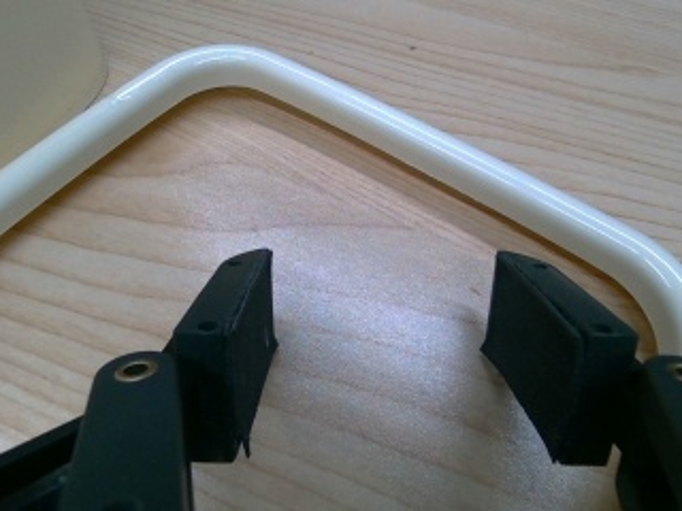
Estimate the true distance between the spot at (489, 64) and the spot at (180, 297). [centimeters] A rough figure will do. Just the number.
13
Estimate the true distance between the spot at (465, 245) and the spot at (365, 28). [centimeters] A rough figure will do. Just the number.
9
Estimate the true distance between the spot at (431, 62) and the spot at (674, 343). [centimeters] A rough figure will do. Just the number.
11
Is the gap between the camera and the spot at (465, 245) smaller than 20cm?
yep
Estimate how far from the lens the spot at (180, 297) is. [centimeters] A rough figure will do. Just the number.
11
